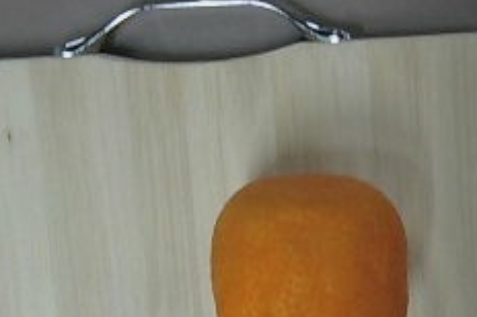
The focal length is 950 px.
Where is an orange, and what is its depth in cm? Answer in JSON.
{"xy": [307, 252], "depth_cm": 31.2}
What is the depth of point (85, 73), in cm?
36.7
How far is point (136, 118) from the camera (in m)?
0.369
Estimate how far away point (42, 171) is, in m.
0.375
